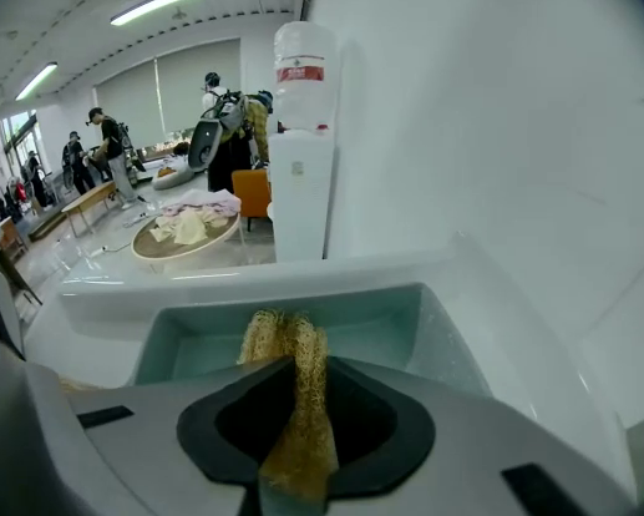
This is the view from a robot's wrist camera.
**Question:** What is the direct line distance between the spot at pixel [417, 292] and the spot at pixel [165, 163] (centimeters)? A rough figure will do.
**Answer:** Roughly 447 cm

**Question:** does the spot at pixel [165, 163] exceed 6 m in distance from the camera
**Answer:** No

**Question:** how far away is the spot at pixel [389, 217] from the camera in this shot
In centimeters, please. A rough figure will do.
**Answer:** Roughly 42 cm

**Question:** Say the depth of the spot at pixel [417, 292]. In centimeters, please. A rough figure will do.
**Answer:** Roughly 14 cm

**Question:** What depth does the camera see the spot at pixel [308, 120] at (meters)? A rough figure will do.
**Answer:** Roughly 0.73 m

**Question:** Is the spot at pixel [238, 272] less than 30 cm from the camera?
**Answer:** Yes

